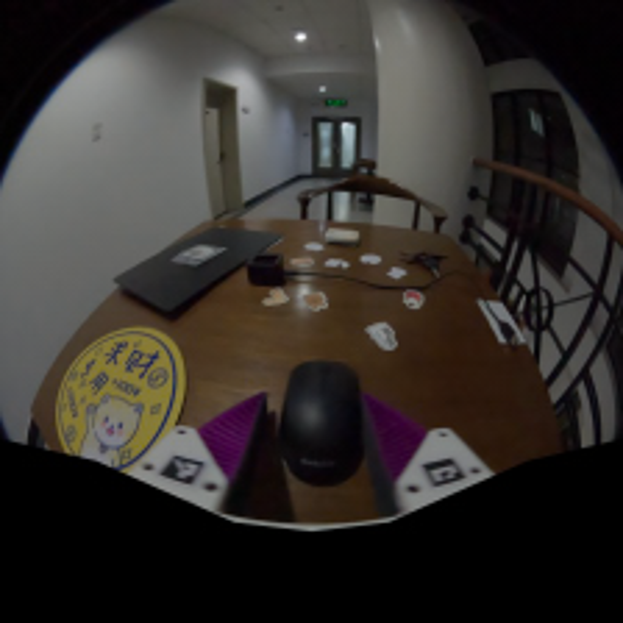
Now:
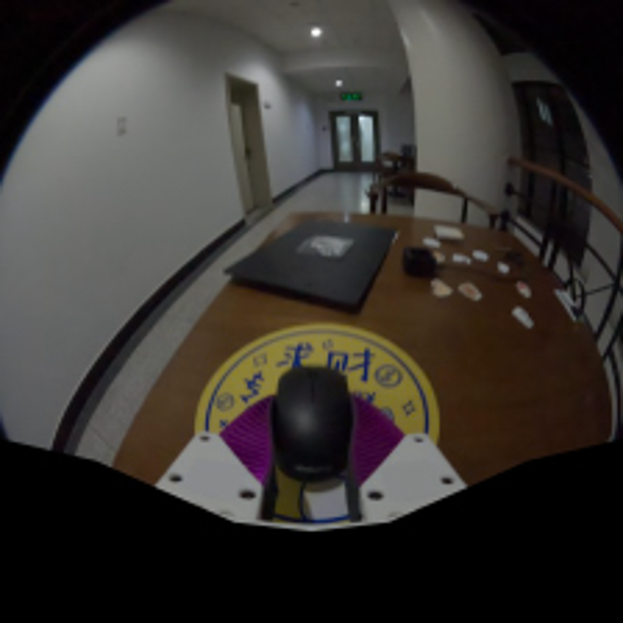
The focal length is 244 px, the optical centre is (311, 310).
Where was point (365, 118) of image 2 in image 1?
[348, 124]
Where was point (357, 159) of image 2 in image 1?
[337, 165]
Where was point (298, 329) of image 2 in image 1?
[129, 330]
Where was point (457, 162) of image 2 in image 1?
[415, 166]
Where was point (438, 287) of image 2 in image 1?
[274, 296]
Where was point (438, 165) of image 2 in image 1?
[397, 170]
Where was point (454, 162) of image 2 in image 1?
[413, 166]
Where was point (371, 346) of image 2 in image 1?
[162, 349]
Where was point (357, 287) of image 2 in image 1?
[184, 295]
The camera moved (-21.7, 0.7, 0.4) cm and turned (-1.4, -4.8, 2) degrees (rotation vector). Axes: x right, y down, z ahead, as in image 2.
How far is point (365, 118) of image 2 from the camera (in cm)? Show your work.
Match in image 1: (348, 124)
Lens distortion: too large to triangulate
Estimated depth: about 465.9 cm
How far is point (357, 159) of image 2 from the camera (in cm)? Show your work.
Match in image 1: (337, 165)
Lens distortion: too large to triangulate
Estimated depth: about 551.7 cm
